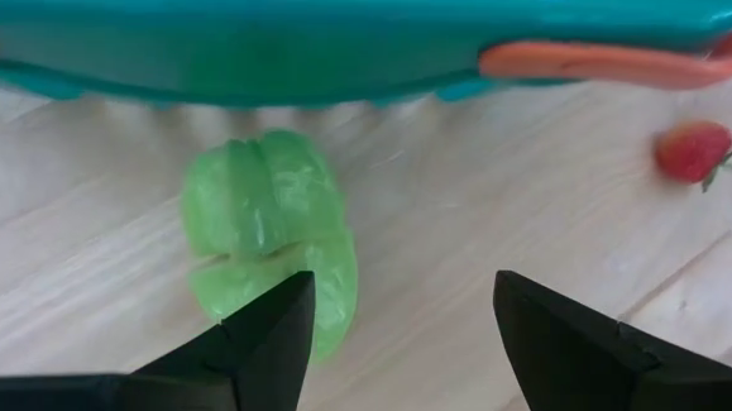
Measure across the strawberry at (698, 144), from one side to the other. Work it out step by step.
Actual size ≈ 2.6 cm
Opposite edges: (683, 181), (708, 122)
Size in pixels = √((708 - 683)² + (181 - 122)²) = 64 px
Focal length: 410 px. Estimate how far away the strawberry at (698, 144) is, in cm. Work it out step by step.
Depth = focal length · actual size / size in pixels = 410 · 2.6 / 64 = 16.7 cm
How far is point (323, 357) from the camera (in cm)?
14.8
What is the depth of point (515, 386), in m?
0.169
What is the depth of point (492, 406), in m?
0.167
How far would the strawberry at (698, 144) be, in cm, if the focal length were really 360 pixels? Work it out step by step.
Depth = focal length · actual size / size in pixels = 360 · 2.6 / 64 = 14.6 cm
